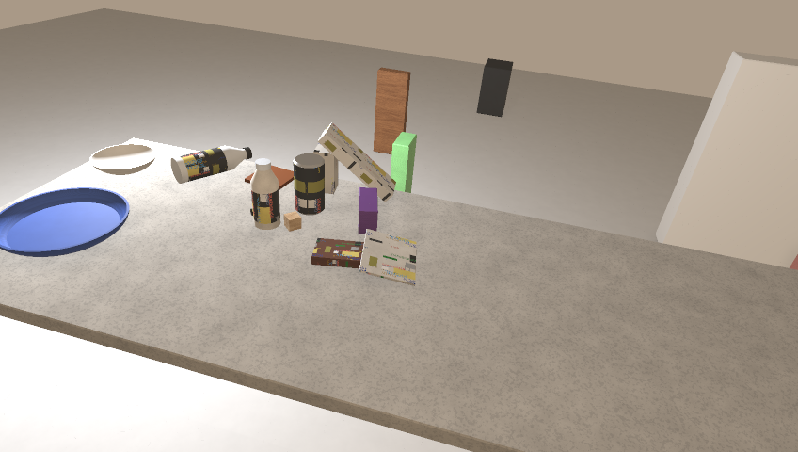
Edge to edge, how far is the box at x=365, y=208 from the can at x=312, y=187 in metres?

Roughly 0.076 m

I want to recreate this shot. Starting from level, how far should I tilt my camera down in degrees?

Roughly 33 degrees

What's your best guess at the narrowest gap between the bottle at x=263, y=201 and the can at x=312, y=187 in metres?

Roughly 0.046 m

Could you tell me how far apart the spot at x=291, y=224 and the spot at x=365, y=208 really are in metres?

Roughly 0.158 m

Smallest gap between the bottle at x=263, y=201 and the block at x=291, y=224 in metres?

Roughly 0.009 m

